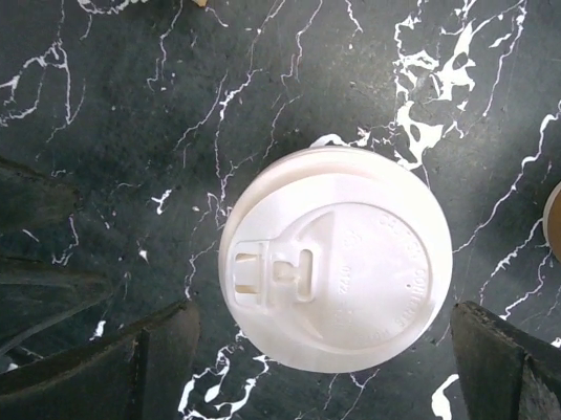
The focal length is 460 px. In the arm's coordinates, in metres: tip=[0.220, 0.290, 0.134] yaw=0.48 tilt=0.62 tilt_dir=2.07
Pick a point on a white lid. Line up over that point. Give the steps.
White lid: at (337, 256)
Spot straight below the gripper: (323, 295)
Offset right in the image ≈ 0.005 m
Offset up in the image ≈ 0.016 m
Image right, in the arm's axes = (cos(yaw), sin(yaw)) = (cos(0.48), sin(0.48)) = (0.887, 0.462)
Image up, in the arm's axes = (-sin(yaw), cos(yaw)) = (-0.462, 0.887)
Move = offset right × image right + offset up × image up = 0.005 × (0.887, 0.462) + 0.016 × (-0.462, 0.887) = (-0.003, 0.017) m
New position = tip + move = (0.220, 0.290) + (-0.003, 0.017) = (0.217, 0.307) m
Length of the move = √((-0.003)² + 0.017²) = 0.017 m
Lined up to begin with (within 0.02 m)? 0.017 < 0.02, so yes
